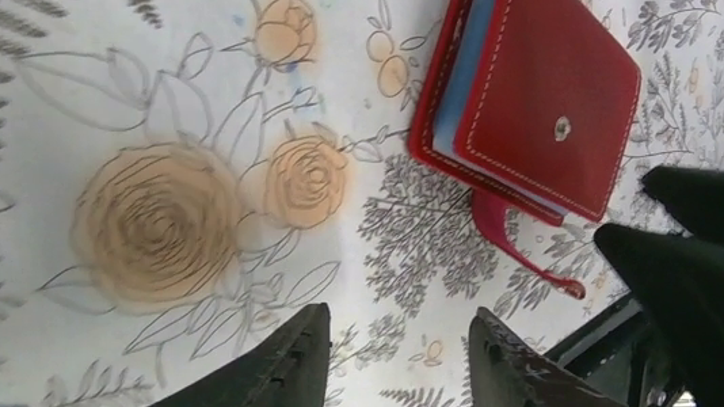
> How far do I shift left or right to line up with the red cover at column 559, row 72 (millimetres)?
right 55
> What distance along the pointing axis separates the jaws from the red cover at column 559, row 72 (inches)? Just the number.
3.6
